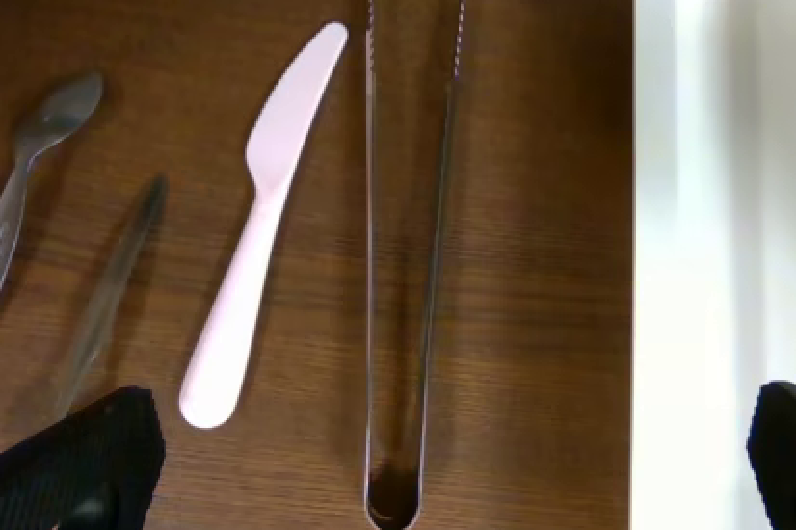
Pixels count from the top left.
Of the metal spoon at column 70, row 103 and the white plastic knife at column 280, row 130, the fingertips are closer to the white plastic knife.
